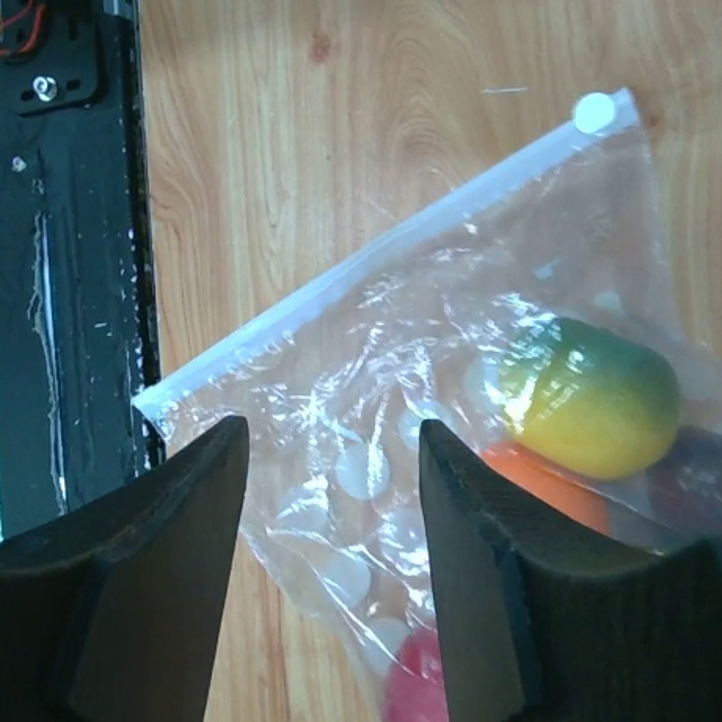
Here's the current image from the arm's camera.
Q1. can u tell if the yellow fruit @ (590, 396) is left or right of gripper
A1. Right

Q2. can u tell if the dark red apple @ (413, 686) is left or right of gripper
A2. Right

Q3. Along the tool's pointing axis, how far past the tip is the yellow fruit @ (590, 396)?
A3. 5.5 cm

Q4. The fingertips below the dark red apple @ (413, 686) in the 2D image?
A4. No

